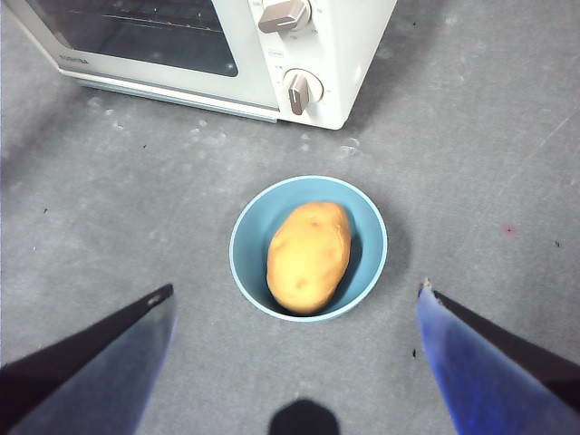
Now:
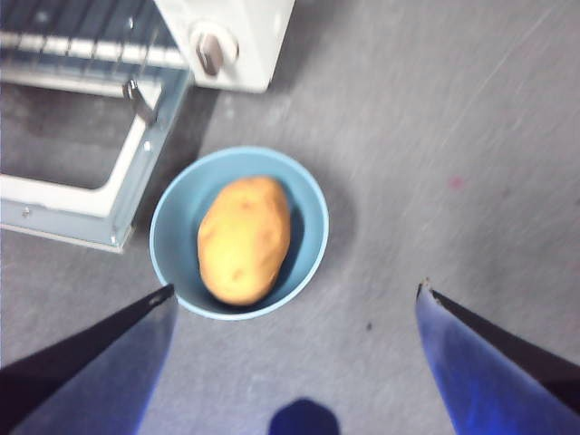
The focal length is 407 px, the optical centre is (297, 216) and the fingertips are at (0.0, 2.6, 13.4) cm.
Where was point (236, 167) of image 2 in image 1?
[308, 191]
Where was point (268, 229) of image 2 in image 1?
[332, 247]
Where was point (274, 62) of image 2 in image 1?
[350, 105]
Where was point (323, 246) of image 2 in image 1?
[379, 269]
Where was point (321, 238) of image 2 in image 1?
[379, 261]
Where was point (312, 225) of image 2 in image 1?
[370, 250]
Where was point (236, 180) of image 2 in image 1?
[307, 203]
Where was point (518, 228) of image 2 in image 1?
[568, 278]
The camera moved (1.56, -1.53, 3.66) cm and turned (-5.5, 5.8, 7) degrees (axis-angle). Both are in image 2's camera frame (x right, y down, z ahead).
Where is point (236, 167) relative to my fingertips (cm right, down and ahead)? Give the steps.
Same point in image 1: (308, 191)
Lens distortion: small
Without the rotation = (308, 191) rotated by (5.5, -5.8, -7) degrees = (261, 153)
Disparity in x = 261 - 236 = 25 px
Pixels from centre = 261 - 297 = -36 px
Depth = (focal length · move right - pixels from centre · move ahead) / disparity = (407 · 1.56 - (-36) · 3.66) / 25 = (634.92 - (-131.76)) / 25 = 766.68 / 25 = 30.7 cm
Right of the camera = (x - centre x) · depth / focal length = (236 - 297) · 30.7 / 407 = -4.6 cm
Down from the camera = (y - centre y) · depth / focal length = (167 - 216) · 30.7 / 407 = -3.7 cm
From the fingertips = (right, down, depth) - fingertips = (-4.6, -3.7, 30.7) - (0.0, 2.6, 13.4) = (-4.6, -6.3, 17.3) cm
Would the fingertips close on that exact spot? no
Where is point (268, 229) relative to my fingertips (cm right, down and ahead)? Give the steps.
Same point in image 1: (332, 247)
Lens distortion: small
Without the rotation = (332, 247) rotated by (5.5, -5.8, -7) degrees = (292, 206)
Disparity in x = 292 - 268 = 24 px
Pixels from centre = 292 - 297 = -5 px
Depth = (focal length · move right - pixels from centre · move ahead) / disparity = (407 · 1.56 - (-5) · 3.66) / 24 = (634.92 - (-18.3)) / 24 = 653.22 / 24 = 27.2 cm
Right of the camera = (x - centre x) · depth / focal length = (268 - 297) · 27.2 / 407 = -1.9 cm
Down from the camera = (y - centre y) · depth / focal length = (229 - 216) · 27.2 / 407 = 0.9 cm
From the fingertips = (right, down, depth) - fingertips = (-1.9, 0.9, 27.2) - (0.0, 2.6, 13.4) = (-1.9, -1.7, 13.8) cm
Would the fingertips close on that exact spot? no
